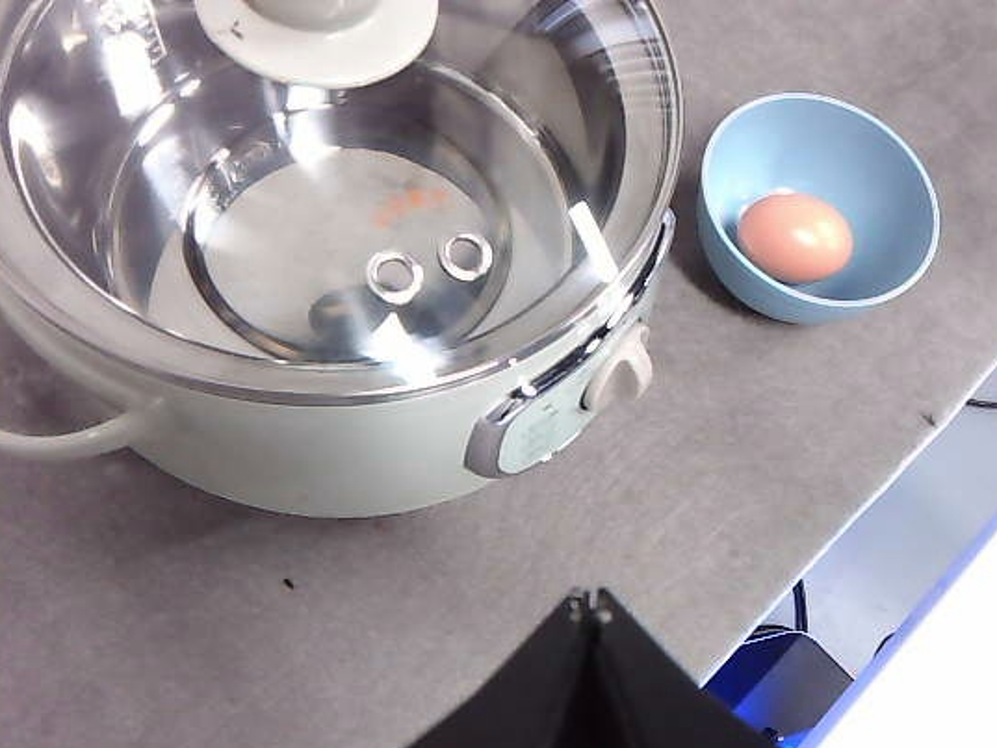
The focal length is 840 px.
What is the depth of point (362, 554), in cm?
36.6
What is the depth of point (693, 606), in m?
0.38
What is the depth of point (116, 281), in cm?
31.1
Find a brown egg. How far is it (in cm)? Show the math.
Pixel: (795, 236)
Edges: (759, 200), (833, 274)
Span in pixels = √((833 − 759)² + (274 − 200)²) = 105 px
True span ≈ 5.1 cm
Depth = focal length × true span ÷ span in pixels = 840 × 5.1 ÷ 105 = 40.8 cm
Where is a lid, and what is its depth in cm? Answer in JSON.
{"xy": [281, 236], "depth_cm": 37.4}
